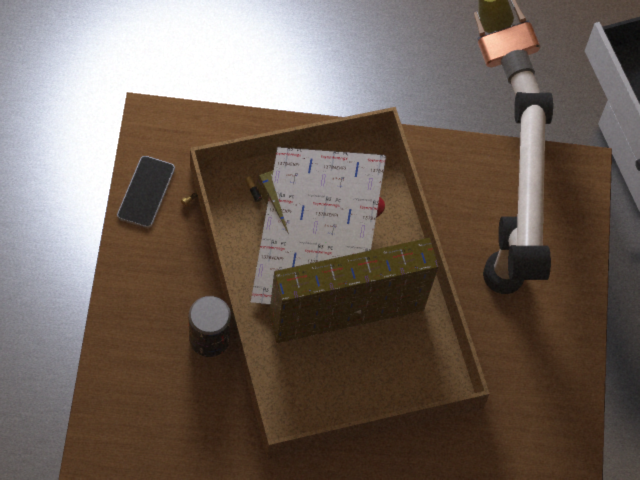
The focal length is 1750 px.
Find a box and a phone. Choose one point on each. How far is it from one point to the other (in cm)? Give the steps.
Box: pixel (352, 290), depth ≈ 302.1 cm
Phone: pixel (146, 192), depth ≈ 328.0 cm
Gap across the image ≈ 42.1 cm
Depth gap = 328.0 − 302.1 = 25.9 cm
Total distance = √(gap across the image² + depth gap²) = √(42.1² + 25.9²) = 49.4 cm
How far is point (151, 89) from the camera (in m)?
4.254
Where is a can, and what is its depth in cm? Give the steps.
Location: (209, 326)
Opposite edges: (189, 326), (229, 326)
Apparent size = 229 − 189 = 40 px
True size ≈ 7.0 cm
Distance = focal length × true size / apparent size = 1750 × 7.0 / 40 = 306.2 cm
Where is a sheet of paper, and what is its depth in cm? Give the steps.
Location: (318, 211)
Opposite edges: (265, 219), (372, 238)
Apparent size = √((372 − 265)² + (238 − 219)²) = 109 px
True size ≈ 20.9 cm
Distance = focal length × true size / apparent size = 1750 × 20.9 / 109 = 335.6 cm
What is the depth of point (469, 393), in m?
3.144
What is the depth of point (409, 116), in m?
4.264
